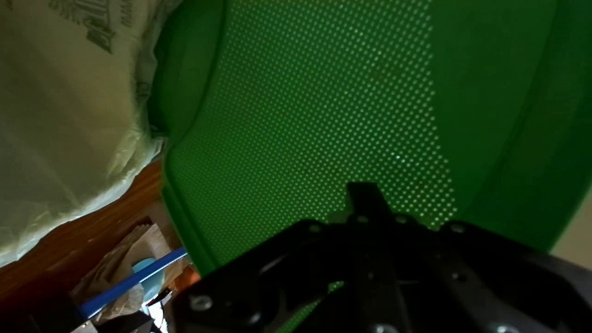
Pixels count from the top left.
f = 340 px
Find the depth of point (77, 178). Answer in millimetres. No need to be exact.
238mm

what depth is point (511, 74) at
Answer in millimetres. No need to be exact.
157mm

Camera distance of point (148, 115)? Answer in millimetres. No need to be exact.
239mm

